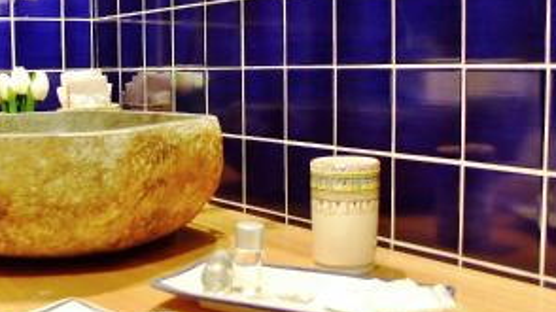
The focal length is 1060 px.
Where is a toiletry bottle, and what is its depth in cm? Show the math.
Position in the image: (248, 258)
Edge pixels: (248, 220), (248, 297)
Size in the image = 297 - 220 = 77 px
Physical size ≈ 6.8 cm
Distance = focal length · physical size / size in the image = 1060 · 6.8 / 77 = 93.6 cm
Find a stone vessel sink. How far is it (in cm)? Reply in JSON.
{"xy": [50, 178], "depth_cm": 98.0}
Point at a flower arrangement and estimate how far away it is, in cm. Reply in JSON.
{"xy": [17, 89], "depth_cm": 155.5}
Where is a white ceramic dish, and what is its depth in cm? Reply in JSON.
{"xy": [309, 311], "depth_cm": 85.5}
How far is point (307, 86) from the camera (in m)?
1.231
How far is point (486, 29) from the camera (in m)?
1.010
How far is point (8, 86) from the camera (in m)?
1.553
